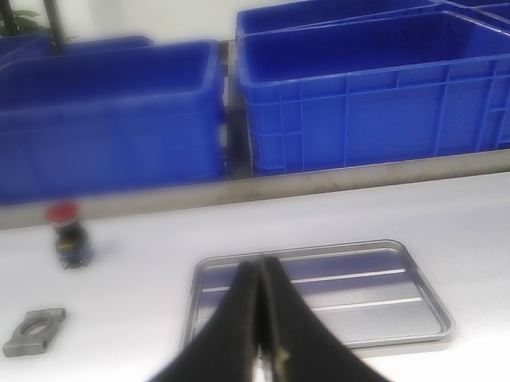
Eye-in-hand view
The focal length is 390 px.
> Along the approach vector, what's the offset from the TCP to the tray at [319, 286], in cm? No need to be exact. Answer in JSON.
{"result_cm": 25}
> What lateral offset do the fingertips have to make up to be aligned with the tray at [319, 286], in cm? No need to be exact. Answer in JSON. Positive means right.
{"right_cm": 6}
